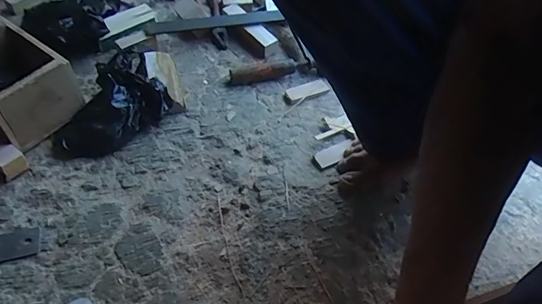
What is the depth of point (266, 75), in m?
0.774
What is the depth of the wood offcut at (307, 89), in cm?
77.7
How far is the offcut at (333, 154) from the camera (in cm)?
68.6
